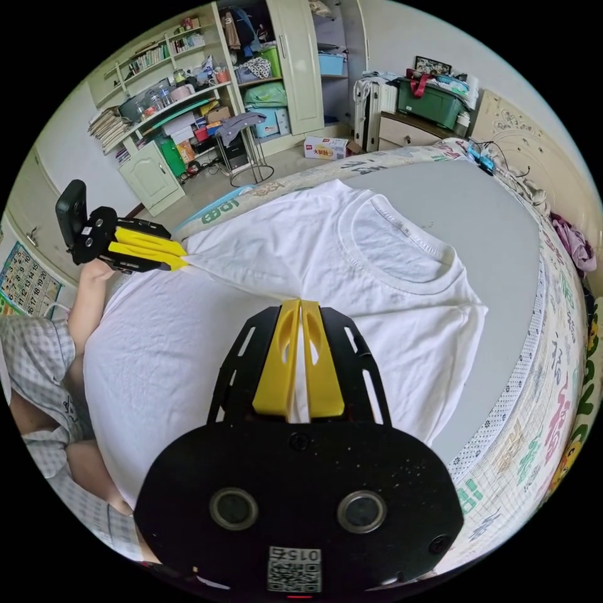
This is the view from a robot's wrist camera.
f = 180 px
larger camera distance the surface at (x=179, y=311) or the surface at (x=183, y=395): The surface at (x=179, y=311)
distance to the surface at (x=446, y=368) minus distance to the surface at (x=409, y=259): -0.076 m
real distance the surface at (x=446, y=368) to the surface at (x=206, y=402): 0.357 m
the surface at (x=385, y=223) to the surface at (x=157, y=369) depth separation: 0.085 m
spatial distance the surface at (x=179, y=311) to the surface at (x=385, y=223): 0.441 m
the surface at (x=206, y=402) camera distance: 0.213 m
